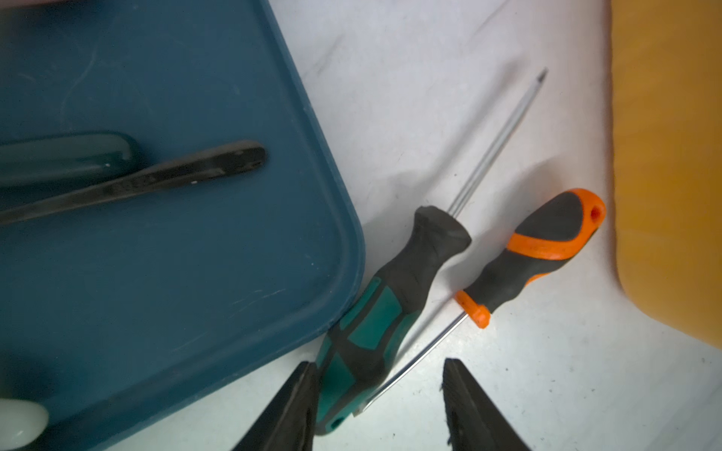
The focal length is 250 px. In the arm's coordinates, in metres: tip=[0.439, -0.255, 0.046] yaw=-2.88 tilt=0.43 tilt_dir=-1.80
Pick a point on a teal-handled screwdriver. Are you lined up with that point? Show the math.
Teal-handled screwdriver: pixel (362, 342)
Going straight down, the gripper lands at: (373, 369)
Error right in the picture ≈ -0.003 m
Error up in the picture ≈ 0.010 m
Picture right, in the arm's axes = (cos(yaw), sin(yaw)) = (cos(-2.88), sin(-2.88)) = (-0.966, -0.259)
Picture up, in the arm's axes = (-sin(yaw), cos(yaw)) = (0.259, -0.966)
Move = error right × picture right + error up × picture up = -0.003 × (-0.966, -0.259) + 0.010 × (0.259, -0.966) = (0.005, -0.009) m
New position = tip + move = (0.439, -0.255) + (0.005, -0.009) = (0.444, -0.264) m
Distance to move = √(0.005² + (-0.009)²) = 0.010 m
Lined up (within 0.02 m)? 0.010 < 0.02, so yes
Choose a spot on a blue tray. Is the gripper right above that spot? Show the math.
Blue tray: pixel (159, 292)
Going straight down, the gripper lands at: (373, 369)
Error right in the picture ≈ -0.082 m
Error up in the picture ≈ 0.026 m
Picture right, in the arm's axes = (cos(yaw), sin(yaw)) = (cos(-2.88), sin(-2.88)) = (-0.966, -0.259)
Picture up, in the arm's axes = (-sin(yaw), cos(yaw)) = (0.259, -0.966)
Move = error right × picture right + error up × picture up = -0.082 × (-0.966, -0.259) + 0.026 × (0.259, -0.966) = (0.086, -0.004) m
New position = tip + move = (0.439, -0.255) + (0.086, -0.004) = (0.525, -0.259) m
Distance to move = √(0.086² + (-0.004)²) = 0.086 m
Lined up (within 0.02 m)? 0.086 ≥ 0.02, so no
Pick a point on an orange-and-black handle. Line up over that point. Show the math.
Orange-and-black handle: pixel (557, 229)
Going straight down, the gripper lands at: (373, 369)
Error right in the picture ≈ 0.084 m
Error up in the picture ≈ 0.048 m
Picture right, in the arm's axes = (cos(yaw), sin(yaw)) = (cos(-2.88), sin(-2.88)) = (-0.966, -0.259)
Picture up, in the arm's axes = (-sin(yaw), cos(yaw)) = (0.259, -0.966)
Move = error right × picture right + error up × picture up = 0.084 × (-0.966, -0.259) + 0.048 × (0.259, -0.966) = (-0.069, -0.068) m
New position = tip + move = (0.439, -0.255) + (-0.069, -0.068) = (0.370, -0.323) m
Distance to move = √((-0.069)² + (-0.068)²) = 0.097 m
Lined up before moving (within 0.02 m)? 0.097 ≥ 0.02, so no
